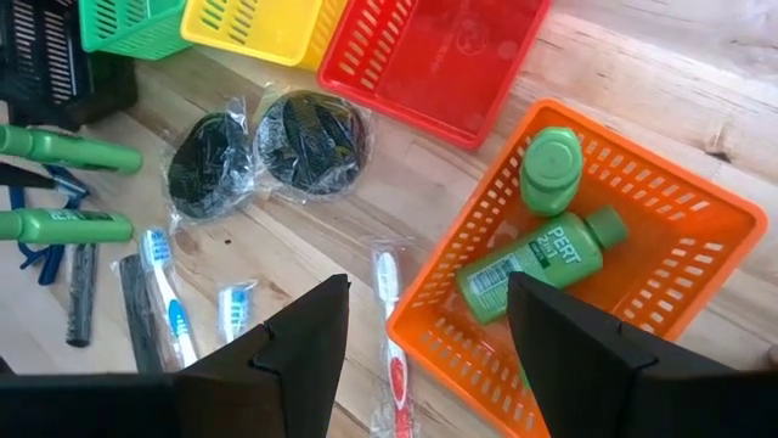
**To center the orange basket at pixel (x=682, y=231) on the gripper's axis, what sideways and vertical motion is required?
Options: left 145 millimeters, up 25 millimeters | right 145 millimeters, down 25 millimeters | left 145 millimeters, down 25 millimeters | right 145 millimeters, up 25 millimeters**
right 145 millimeters, down 25 millimeters

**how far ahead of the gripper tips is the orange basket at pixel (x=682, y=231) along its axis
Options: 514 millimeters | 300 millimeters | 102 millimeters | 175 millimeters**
102 millimeters

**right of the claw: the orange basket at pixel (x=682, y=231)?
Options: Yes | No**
Yes

